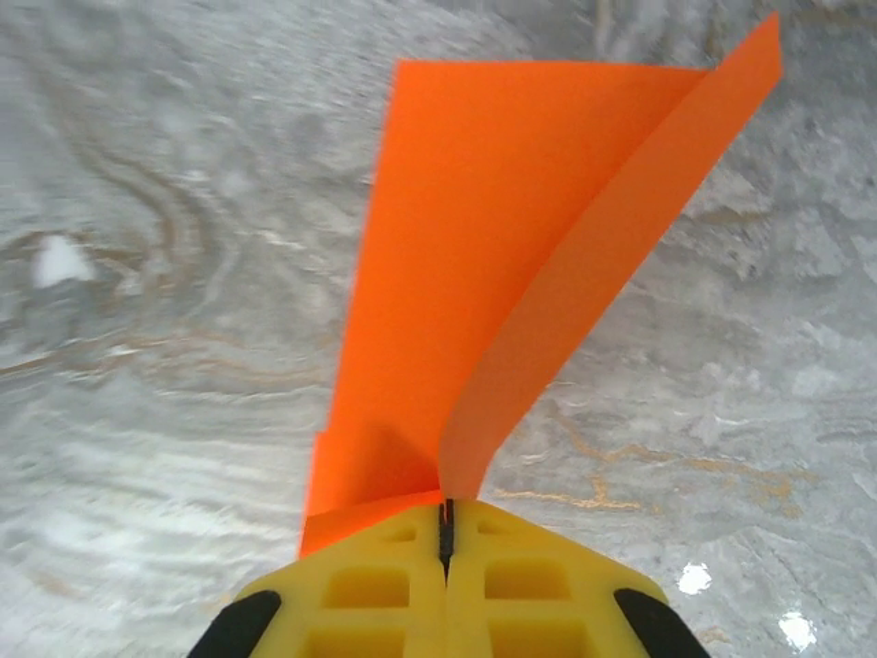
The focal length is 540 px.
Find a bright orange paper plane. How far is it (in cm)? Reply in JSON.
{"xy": [535, 178], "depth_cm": 16.2}
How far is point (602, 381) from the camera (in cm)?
16.0
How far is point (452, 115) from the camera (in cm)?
16.4
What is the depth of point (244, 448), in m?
0.176
